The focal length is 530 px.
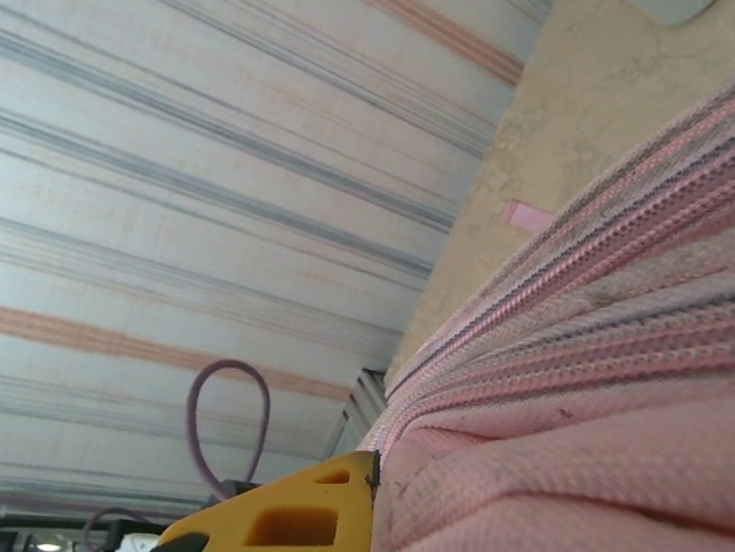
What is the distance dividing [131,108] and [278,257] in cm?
24.4

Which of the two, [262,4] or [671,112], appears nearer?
[671,112]

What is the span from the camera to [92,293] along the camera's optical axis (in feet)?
2.128

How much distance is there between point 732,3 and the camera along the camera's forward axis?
41.2 centimetres

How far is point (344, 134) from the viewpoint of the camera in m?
0.674

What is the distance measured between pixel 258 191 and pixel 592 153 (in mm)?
391

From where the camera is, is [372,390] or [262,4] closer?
[262,4]

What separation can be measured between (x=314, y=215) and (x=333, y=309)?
140mm

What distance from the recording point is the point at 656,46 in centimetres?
46.8

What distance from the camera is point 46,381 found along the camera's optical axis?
2.190 ft

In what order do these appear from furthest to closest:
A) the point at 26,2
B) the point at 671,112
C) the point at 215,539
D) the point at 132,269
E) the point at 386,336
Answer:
the point at 386,336 > the point at 132,269 > the point at 26,2 > the point at 671,112 > the point at 215,539

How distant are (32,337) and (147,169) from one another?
0.250m

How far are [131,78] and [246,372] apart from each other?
39.9 centimetres

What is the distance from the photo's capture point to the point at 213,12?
1.917 feet

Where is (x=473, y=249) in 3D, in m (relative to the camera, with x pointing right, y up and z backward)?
(0.129, 0.032, -0.634)

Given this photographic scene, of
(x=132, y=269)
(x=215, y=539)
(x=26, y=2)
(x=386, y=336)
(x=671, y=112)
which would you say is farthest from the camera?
(x=386, y=336)

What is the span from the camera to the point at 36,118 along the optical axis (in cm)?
56.9

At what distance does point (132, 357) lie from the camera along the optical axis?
2.268 ft

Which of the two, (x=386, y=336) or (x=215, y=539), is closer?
(x=215, y=539)

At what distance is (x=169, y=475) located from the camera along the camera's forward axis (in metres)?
0.770

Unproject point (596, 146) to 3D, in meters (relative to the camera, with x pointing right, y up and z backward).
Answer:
(0.221, 0.125, -0.500)

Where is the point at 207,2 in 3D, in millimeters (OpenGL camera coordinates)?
(-174, 299, -579)

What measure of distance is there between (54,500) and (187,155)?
50.7 centimetres
